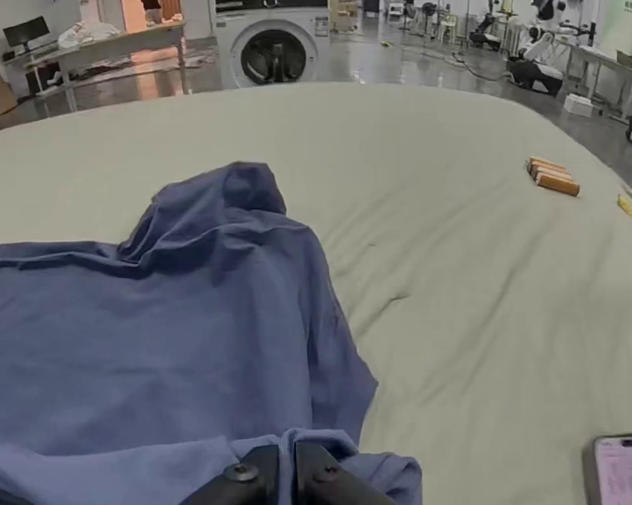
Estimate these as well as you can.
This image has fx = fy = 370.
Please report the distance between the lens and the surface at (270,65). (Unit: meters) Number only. 1.934
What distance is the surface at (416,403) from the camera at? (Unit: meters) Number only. 0.233
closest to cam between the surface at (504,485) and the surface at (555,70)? surface at (504,485)
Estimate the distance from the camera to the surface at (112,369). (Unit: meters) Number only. 0.249
